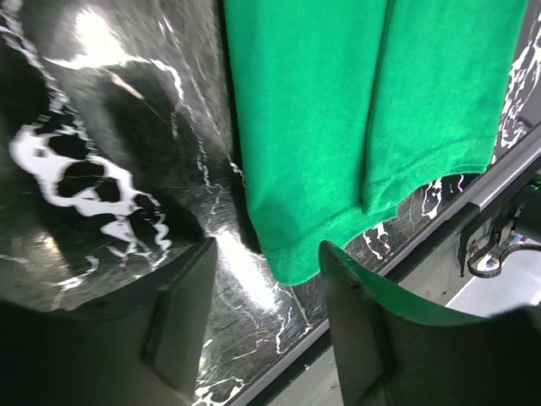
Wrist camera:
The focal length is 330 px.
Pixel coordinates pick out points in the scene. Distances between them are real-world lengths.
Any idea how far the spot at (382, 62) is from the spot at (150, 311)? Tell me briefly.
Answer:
approx 15.1cm
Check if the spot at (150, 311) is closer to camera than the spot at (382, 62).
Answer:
Yes
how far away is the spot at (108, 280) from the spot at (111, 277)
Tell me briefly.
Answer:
Just about 0.2cm.
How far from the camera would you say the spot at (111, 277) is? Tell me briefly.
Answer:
13.6cm.
